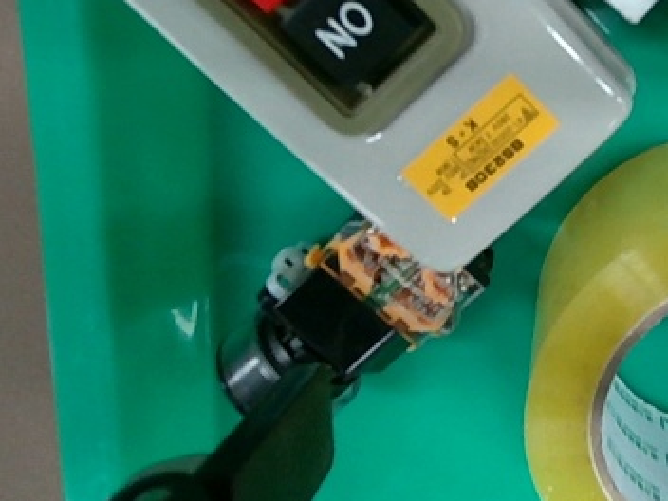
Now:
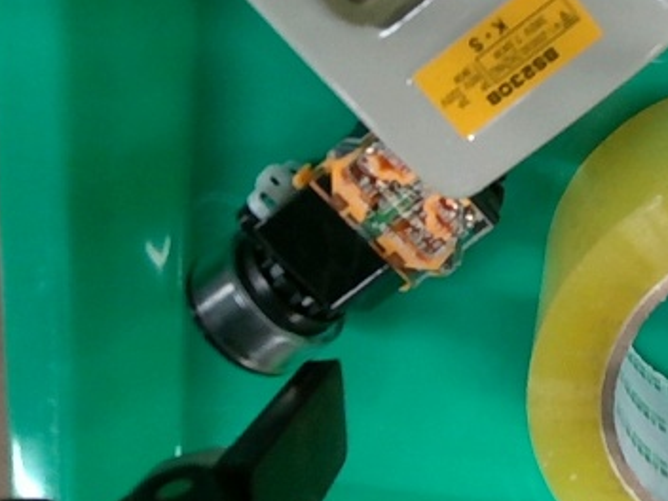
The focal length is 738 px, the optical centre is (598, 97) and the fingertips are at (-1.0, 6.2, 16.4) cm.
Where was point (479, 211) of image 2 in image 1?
[471, 276]
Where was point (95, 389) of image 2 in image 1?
[140, 458]
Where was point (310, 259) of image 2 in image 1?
[324, 330]
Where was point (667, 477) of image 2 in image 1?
out of view
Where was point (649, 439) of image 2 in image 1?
[641, 467]
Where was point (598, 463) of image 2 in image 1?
[593, 493]
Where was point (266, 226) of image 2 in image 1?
[284, 305]
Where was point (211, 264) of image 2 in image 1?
[237, 341]
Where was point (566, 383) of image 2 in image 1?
[558, 422]
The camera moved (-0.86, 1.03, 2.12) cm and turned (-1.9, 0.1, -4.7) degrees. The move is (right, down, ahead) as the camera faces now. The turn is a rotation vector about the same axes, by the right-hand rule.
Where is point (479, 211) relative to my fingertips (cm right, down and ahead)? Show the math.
In image 1: (471, 276)
Lens distortion: small
Without the rotation = (471, 276) rotated by (1.9, -0.1, 4.7) degrees = (457, 239)
Disparity in y = 239 - 211 = 28 px
Pixels from centre = 239 - 97 = 142 px
Depth = (focal length * move down - pixels from centre * move ahead) / disparity = (738 * 1.03 - 142 * 2.12) / 28 = (760.14 - 301.04) / 28 = 459.1 / 28 = 16.4 cm
Right of the camera = (x - centre x) * depth / focal length = (479 - 598) * 16.4 / 738 = -2.6 cm
Down from the camera = (y - centre y) * depth / focal length = (211 - 97) * 16.4 / 738 = 2.5 cm
Offset = (right, down, depth) - fingertips = (-2.6, 2.5, 16.4) - (-1.0, 6.2, 16.4) = (-1.6, -3.7, 0.0) cm
Is that point where the fingertips would close? no
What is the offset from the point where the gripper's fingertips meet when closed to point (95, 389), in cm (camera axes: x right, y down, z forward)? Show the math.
In image 1: (140, 458)
Lens distortion: small
Without the rotation = (140, 458) rotated by (1.9, -0.1, 4.7) degrees = (118, 391)
Disparity in x = 118 - 95 = 23 px
Pixels from centre = 118 - 598 = -480 px
Depth = (focal length * move right - pixels from centre * move ahead) / disparity = (738 * (-0.86) - (-480) * 2.12) / 23 = (-634.68 - (-1017.6)) / 23 = 382.92 / 23 = 16.6 cm
Right of the camera = (x - centre x) * depth / focal length = (95 - 598) * 16.6 / 738 = -11.3 cm
Down from the camera = (y - centre y) * depth / focal length = (389 - 97) * 16.6 / 738 = 6.6 cm
Offset = (right, down, depth) - fingertips = (-11.3, 6.6, 16.6) - (-1.0, 6.2, 16.4) = (-10.3, 0.4, 0.2) cm
Is that point where the fingertips would close? no
